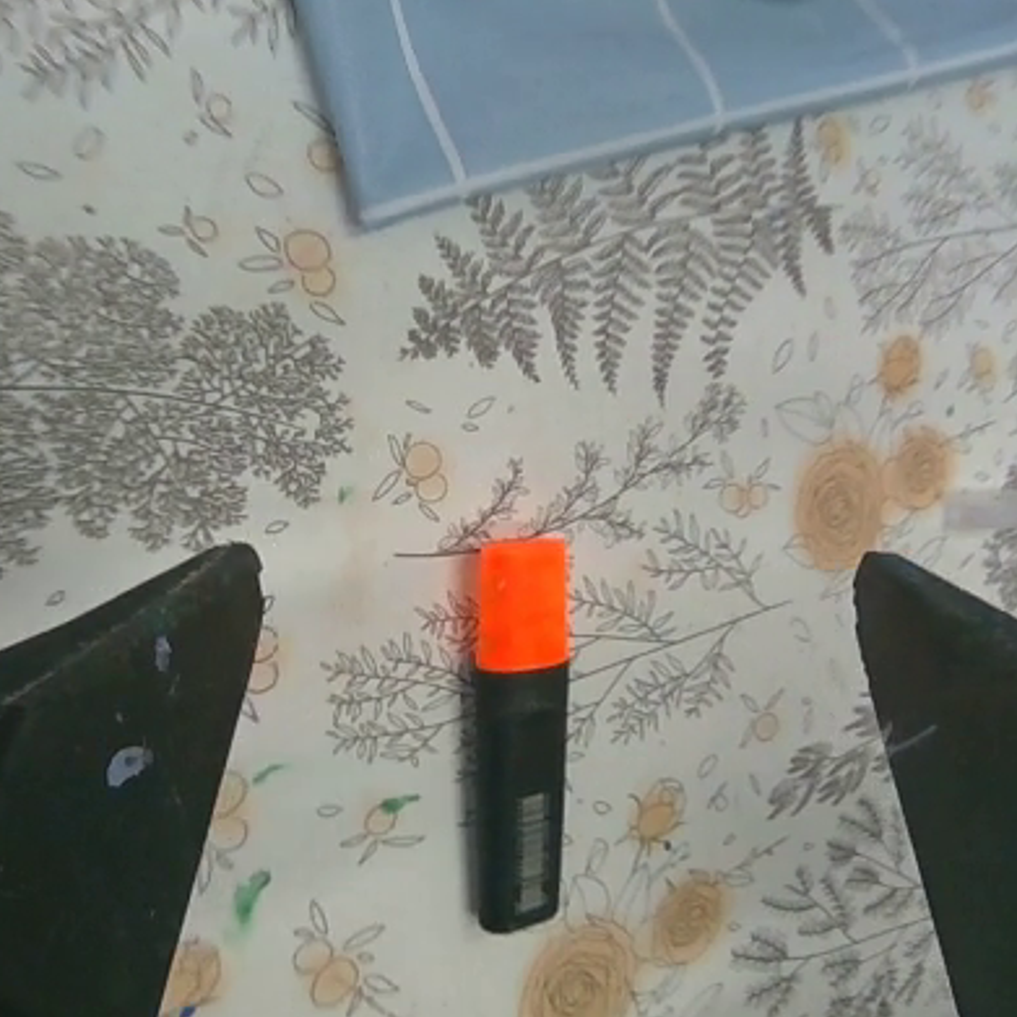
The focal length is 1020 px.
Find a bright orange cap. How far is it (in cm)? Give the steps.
Pixel: (524, 573)
Edges: (522, 542), (522, 669)
Size in the image = 669 − 542 = 127 px
Real size ≈ 3.3 cm
Depth = focal length × real size / size in the image = 1020 × 3.3 / 127 = 26.5 cm
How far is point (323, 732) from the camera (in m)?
0.254
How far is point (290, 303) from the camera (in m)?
0.245
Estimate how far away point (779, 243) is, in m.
0.325
